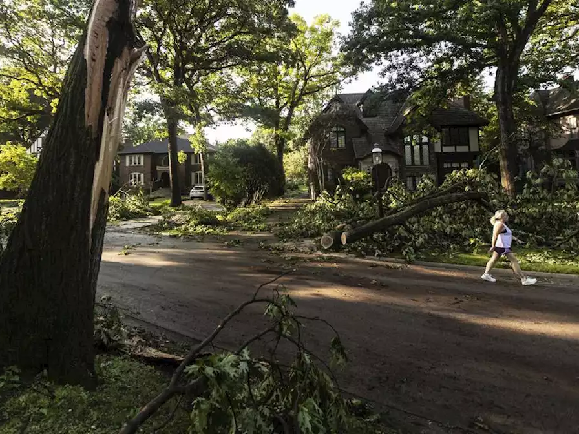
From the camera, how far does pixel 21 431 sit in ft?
8.53

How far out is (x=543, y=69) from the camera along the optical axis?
61.5 ft

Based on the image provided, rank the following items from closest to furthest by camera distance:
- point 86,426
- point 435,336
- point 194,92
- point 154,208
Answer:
point 86,426 → point 435,336 → point 194,92 → point 154,208

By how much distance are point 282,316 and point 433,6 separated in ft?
56.8

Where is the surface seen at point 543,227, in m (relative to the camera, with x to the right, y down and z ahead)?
(7.49, 0.31, 12.50)

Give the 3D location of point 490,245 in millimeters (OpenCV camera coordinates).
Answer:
(5693, 815, 11922)

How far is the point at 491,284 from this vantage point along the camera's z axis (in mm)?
8424

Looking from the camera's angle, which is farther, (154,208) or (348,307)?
(154,208)

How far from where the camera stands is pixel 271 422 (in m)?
2.56

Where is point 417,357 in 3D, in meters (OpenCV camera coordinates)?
(1.51, 1.66, 4.90)

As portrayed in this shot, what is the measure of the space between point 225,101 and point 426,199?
16.9 meters

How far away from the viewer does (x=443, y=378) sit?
439 centimetres

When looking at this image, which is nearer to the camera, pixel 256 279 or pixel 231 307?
pixel 231 307

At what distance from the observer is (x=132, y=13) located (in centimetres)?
395

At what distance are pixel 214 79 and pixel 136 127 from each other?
710 cm

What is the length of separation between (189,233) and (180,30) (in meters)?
13.7

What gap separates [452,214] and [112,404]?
472 inches

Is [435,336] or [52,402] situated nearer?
[52,402]

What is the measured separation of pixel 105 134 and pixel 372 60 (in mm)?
17284

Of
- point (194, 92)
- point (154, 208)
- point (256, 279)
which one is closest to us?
point (256, 279)

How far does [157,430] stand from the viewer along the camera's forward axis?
8.62 feet

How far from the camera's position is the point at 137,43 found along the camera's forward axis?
4.25 meters

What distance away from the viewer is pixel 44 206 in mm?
3353
